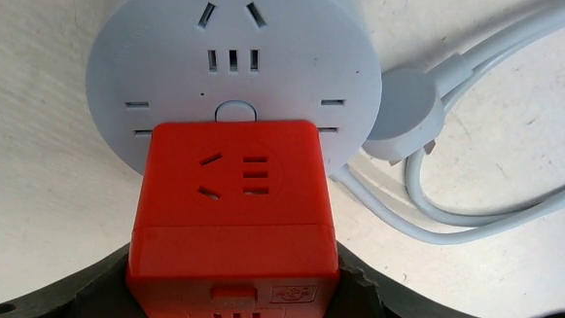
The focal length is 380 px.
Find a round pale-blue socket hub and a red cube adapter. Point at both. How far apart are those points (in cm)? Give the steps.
Round pale-blue socket hub: pixel (226, 39), depth ≈ 10.8 cm
Red cube adapter: pixel (232, 213), depth ≈ 11.1 cm
Difference in the image plane ≈ 5.0 cm
Depth difference = 11.1 − 10.8 = 0.3 cm
Distance = √(difference in the image plane² + depth difference²) = √(5.0² + 0.3²) = 5.0 cm
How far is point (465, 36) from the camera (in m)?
0.154
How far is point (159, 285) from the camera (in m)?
0.104
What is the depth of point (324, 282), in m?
0.105
